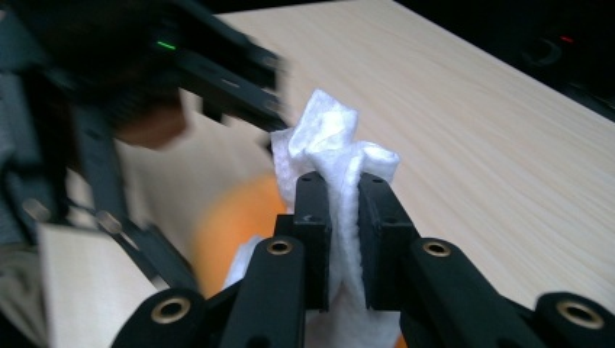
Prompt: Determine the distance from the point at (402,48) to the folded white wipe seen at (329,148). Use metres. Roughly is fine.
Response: 0.43

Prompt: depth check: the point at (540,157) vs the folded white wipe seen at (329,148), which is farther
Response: point at (540,157)

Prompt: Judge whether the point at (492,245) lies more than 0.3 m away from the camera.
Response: No.

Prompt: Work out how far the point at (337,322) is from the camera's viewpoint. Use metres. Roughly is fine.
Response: 0.09

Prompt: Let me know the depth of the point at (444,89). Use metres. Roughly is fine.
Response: 0.41

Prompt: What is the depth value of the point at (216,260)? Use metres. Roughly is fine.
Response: 0.11

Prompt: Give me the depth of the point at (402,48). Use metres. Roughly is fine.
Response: 0.48

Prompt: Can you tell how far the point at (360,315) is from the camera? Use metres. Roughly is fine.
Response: 0.09

